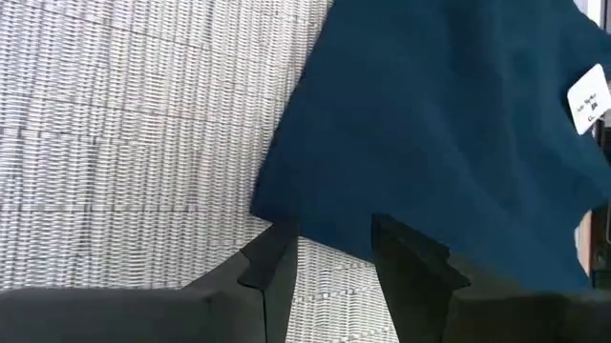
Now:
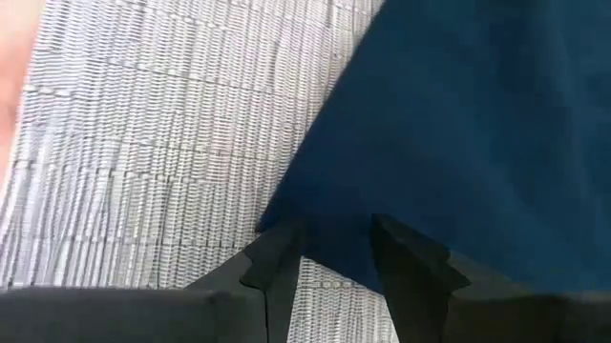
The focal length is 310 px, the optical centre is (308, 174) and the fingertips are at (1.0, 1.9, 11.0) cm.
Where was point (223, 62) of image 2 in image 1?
[153, 11]
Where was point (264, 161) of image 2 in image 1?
[203, 122]
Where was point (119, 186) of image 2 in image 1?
[33, 147]
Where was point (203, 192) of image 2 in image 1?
[137, 155]
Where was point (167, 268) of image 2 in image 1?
[99, 235]
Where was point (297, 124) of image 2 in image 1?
[237, 84]
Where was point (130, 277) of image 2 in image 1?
[55, 247]
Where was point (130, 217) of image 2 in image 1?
[50, 183]
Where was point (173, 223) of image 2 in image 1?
[103, 188]
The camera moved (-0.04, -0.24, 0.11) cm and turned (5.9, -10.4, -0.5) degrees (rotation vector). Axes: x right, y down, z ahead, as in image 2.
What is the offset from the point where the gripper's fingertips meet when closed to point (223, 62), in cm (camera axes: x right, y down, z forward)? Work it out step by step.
In image 1: (153, 11)
Lens distortion: small
With the camera's turn undone = (153, 11) rotated by (-5.9, 10.4, 0.5) degrees = (224, 58)
Disparity in y = 58 - 62 = -4 px, too small to triangulate
Depth by eye ≈ 11.7 cm
Right of the camera = (x - centre x) · depth / focal length = (223 - 308) · 11.7 / 310 = -3.2 cm
Down from the camera = (y - centre y) · depth / focal length = (62 - 174) · 11.7 / 310 = -4.2 cm
Offset = (right, down, depth) - fingertips = (-3.2, -4.2, 11.7) - (1.0, 1.9, 11.0) = (-4.2, -6.1, 0.7) cm
Between the fingers? no
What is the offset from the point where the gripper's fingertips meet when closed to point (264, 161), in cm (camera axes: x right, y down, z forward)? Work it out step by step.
In image 1: (203, 122)
Lens distortion: small
With the camera's turn undone = (203, 122) rotated by (-5.9, 10.4, 0.5) degrees = (264, 155)
Disparity in y = 155 - 161 = -6 px, too small to triangulate
Depth by eye ≈ 11.6 cm
Right of the camera = (x - centre x) · depth / focal length = (264 - 308) · 11.6 / 310 = -1.6 cm
Down from the camera = (y - centre y) · depth / focal length = (161 - 174) · 11.6 / 310 = -0.5 cm
Offset = (right, down, depth) - fingertips = (-1.6, -0.5, 11.6) - (1.0, 1.9, 11.0) = (-2.6, -2.4, 0.6) cm
Between the fingers? no
